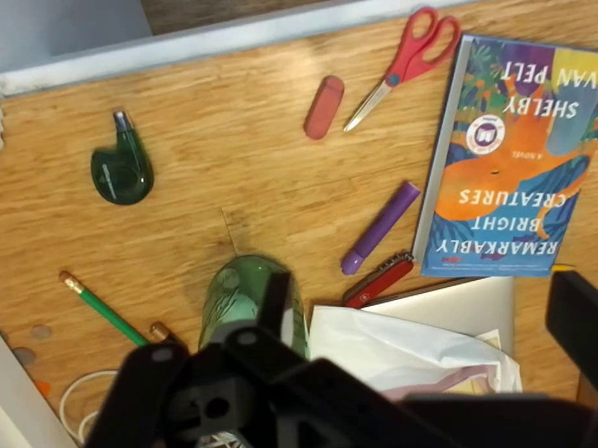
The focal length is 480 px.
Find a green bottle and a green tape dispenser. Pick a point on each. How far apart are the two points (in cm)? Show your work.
Green bottle: pixel (245, 275), depth ≈ 44.6 cm
Green tape dispenser: pixel (122, 165), depth ≈ 42.0 cm
Difference across the image ≈ 14.4 cm
Depth difference = 44.6 - 42.0 = 2.6 cm
Distance = √(difference across the image² + depth difference²) = √(14.4² + 2.6²) = 14.6 cm
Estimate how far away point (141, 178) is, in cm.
42.6
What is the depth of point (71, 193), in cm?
44.1
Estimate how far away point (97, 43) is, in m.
0.683
